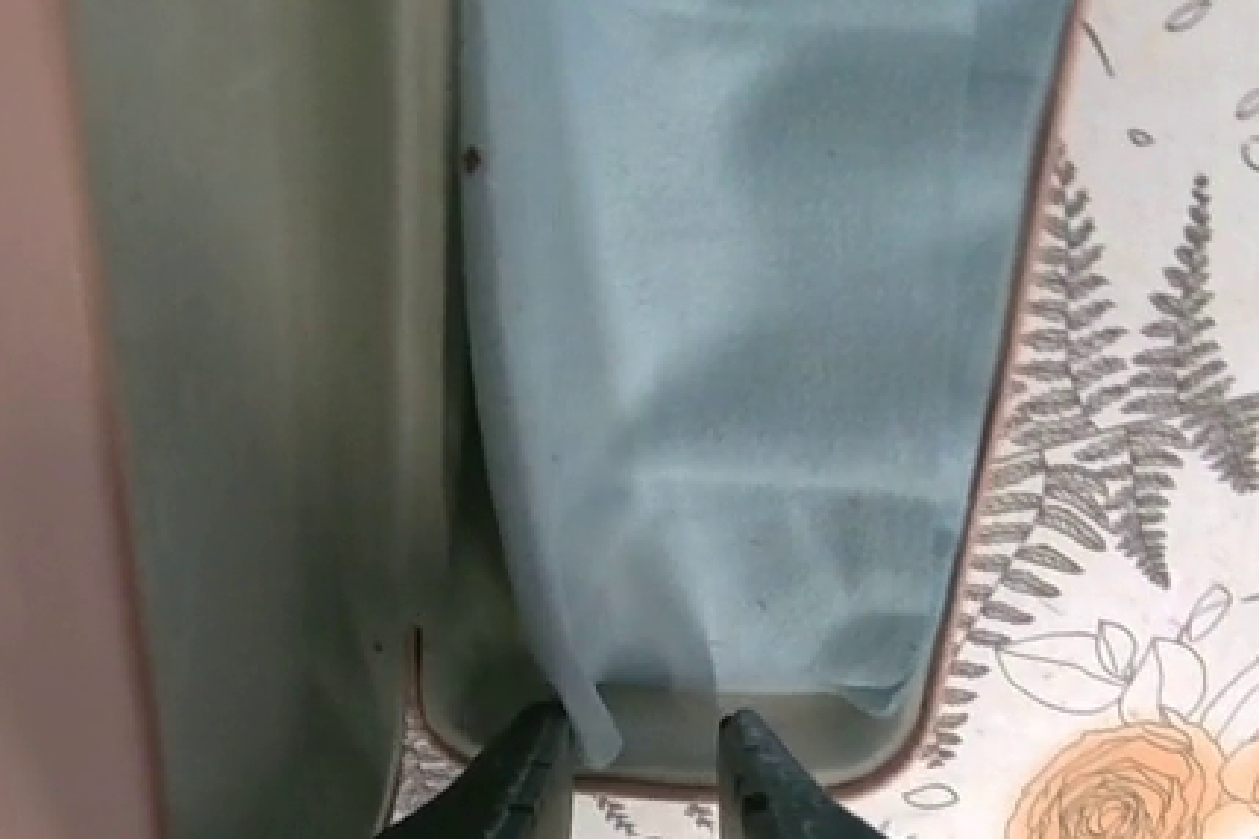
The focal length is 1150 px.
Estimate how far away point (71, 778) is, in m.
0.09
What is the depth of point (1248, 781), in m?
0.20
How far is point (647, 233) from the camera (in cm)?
13.3
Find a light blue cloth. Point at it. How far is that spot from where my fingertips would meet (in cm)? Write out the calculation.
Where the fingertips would meet: pixel (640, 728), depth ~ 14.9 cm
Light blue cloth: pixel (758, 83), depth ~ 12.9 cm
Ahead = object depth - fingertip depth = 12.9 - 14.9 = -2.0 cm
Right of the fingertips ~ 1.4 cm
Down from the fingertips ~ -7.5 cm
Distance = sqrt(ahead**2 + right**2 + down**2) = sqrt((-2.0)**2 + 1.4**2 + (-7.5)**2) = 7.9 cm
